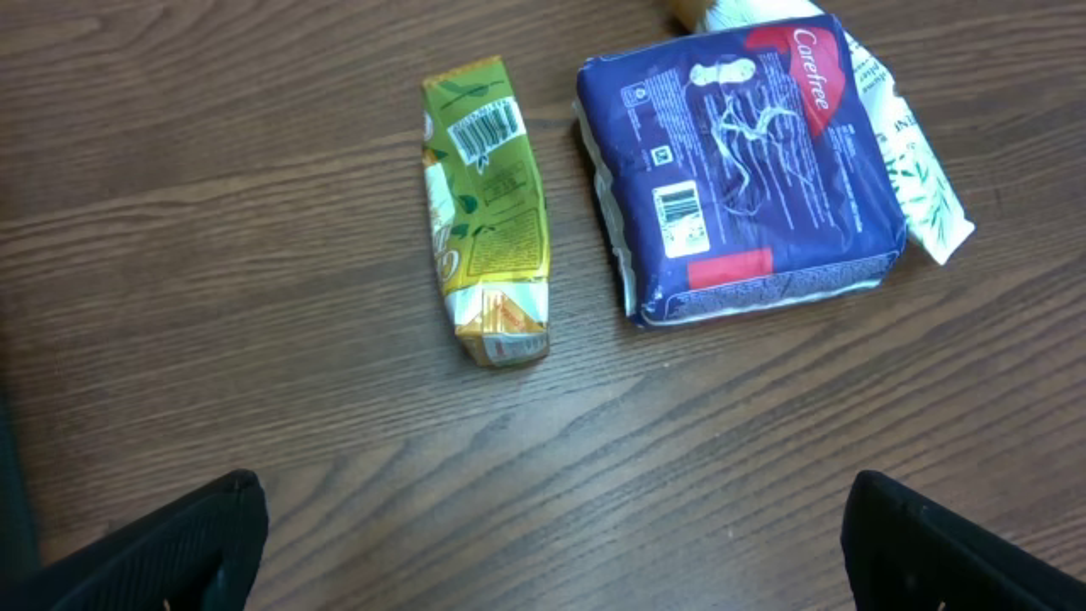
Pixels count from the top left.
Prompt: An instruction says 'move ___ from the barcode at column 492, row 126 to reach the crinkled pale packet at column 940, row 228' in the camera's view. Which word would make it wrong, right or left?
(A) right (B) left
Response: (B)

Prompt: Which of the barcode or the yellow-green packet at column 484, row 185 could be photographed in full against the smaller backdrop?
(A) the yellow-green packet (B) the barcode
Response: (B)

Prompt: Hooking the crinkled pale packet at column 940, row 228 and towing it rightward across the picture would take it which way, away from the centre or toward the centre?
(A) toward the centre (B) away from the centre
Response: (B)

